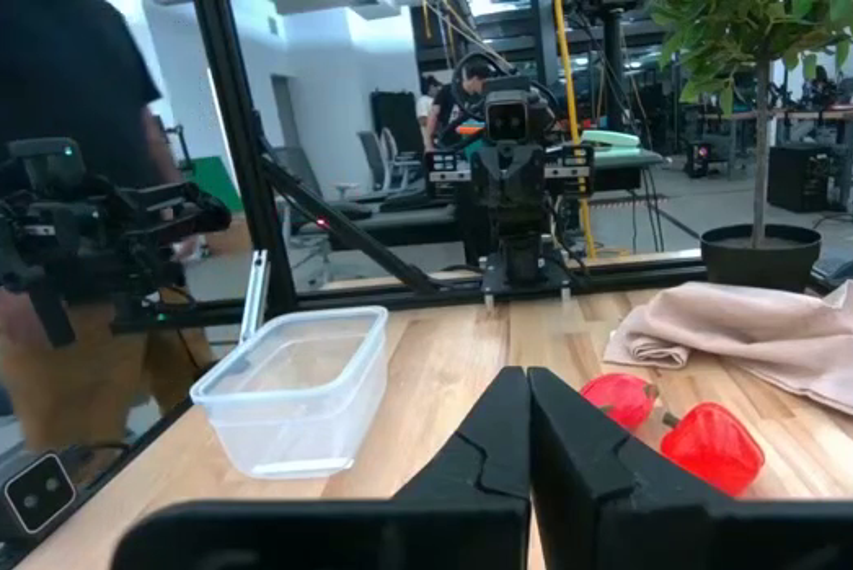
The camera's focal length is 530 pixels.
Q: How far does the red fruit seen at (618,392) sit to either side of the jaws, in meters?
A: right 0.094
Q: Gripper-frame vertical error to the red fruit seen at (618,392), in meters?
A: down 0.156
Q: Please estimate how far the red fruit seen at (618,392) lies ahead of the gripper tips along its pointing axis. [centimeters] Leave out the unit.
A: 26.1
